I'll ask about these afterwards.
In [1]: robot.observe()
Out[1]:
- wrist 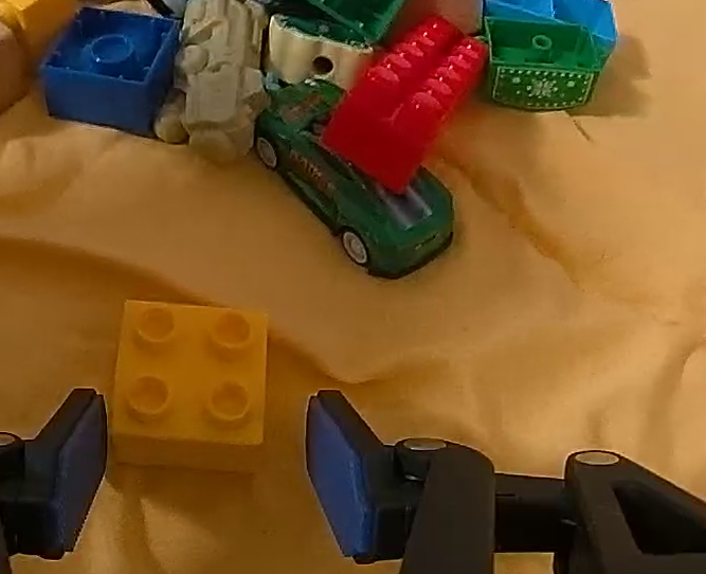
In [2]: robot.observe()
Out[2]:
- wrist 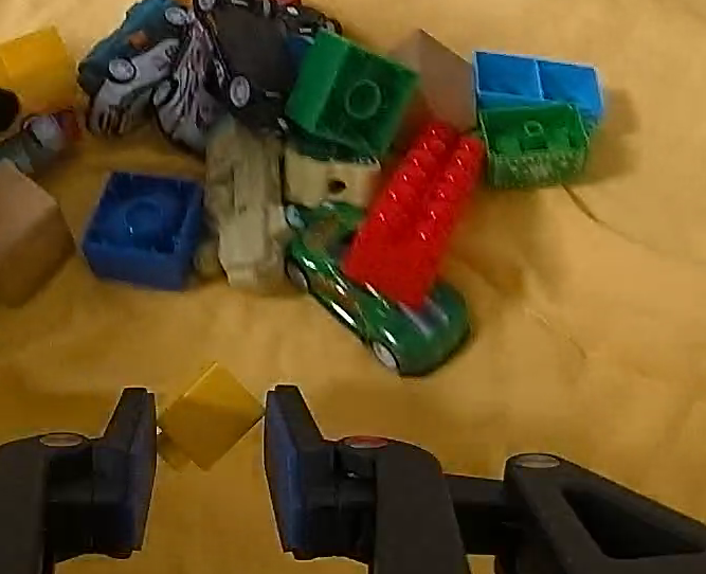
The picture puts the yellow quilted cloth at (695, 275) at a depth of 25.0 cm.
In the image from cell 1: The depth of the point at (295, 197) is 21.2 cm.
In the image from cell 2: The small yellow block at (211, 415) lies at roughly 13.8 cm from the camera.
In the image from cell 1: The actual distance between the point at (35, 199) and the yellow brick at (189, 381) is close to 7.5 cm.
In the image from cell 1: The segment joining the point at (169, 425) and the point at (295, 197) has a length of 8.1 cm.
